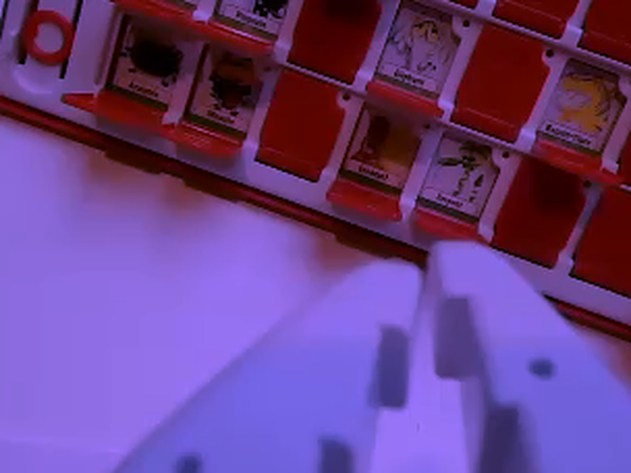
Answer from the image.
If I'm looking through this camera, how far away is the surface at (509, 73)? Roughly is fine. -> 10 inches
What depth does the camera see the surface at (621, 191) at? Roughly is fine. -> 10 inches
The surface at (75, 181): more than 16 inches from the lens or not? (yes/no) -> no
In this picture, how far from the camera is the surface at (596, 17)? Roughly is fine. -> 9 inches
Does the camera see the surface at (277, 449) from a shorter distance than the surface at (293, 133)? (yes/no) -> yes
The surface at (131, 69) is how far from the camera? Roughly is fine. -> 11 inches
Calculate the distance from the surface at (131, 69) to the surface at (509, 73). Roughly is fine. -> 6 inches
